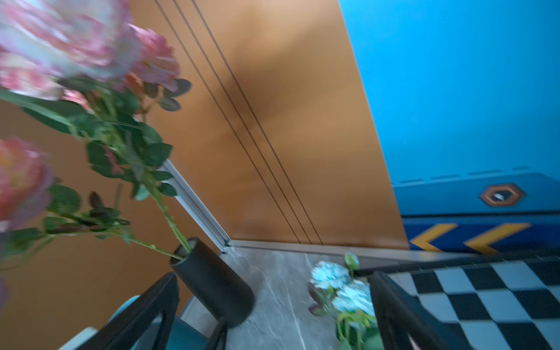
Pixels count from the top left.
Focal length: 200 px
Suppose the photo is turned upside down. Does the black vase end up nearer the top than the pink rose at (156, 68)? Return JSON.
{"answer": "yes"}
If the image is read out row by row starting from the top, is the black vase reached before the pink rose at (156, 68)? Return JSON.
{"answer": "no"}
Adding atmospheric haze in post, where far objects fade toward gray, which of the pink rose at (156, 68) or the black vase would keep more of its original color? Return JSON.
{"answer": "the pink rose"}
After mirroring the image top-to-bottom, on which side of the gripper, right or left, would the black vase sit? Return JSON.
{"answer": "left"}
